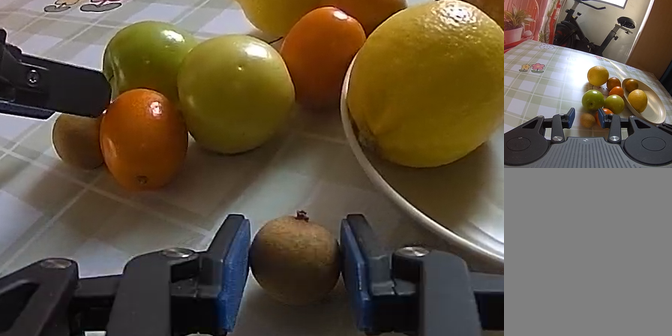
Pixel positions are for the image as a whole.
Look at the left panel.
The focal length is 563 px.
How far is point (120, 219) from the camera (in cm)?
19.5
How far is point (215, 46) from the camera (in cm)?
20.6
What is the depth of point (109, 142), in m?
0.196
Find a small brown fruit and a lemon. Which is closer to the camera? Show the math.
Small brown fruit: at (297, 261), depth ≈ 12.6 cm
Lemon: at (434, 84), depth ≈ 16.4 cm
Compare the depths: 12.6 < 16.4
Closer to the camera: small brown fruit
